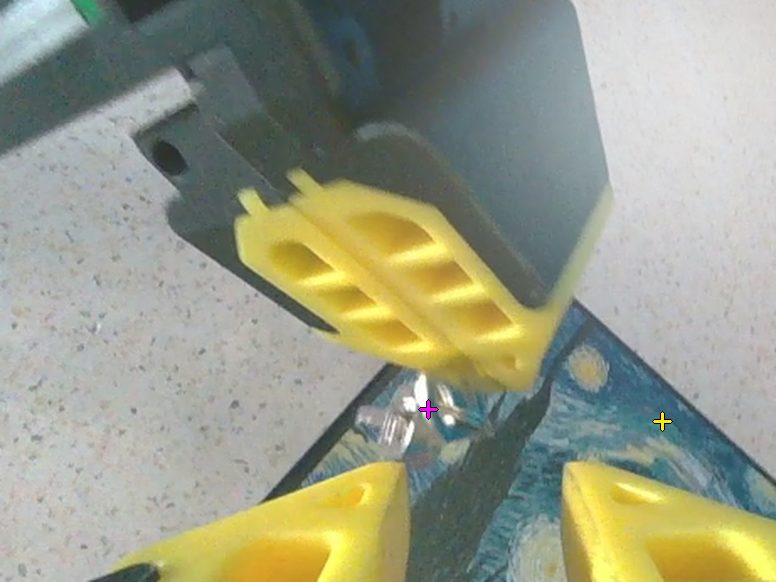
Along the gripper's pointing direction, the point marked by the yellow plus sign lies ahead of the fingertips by 0.14 meters.
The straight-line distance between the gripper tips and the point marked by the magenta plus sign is 0.14 meters.
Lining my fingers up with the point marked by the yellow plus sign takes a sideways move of 0.07 meters to the right.
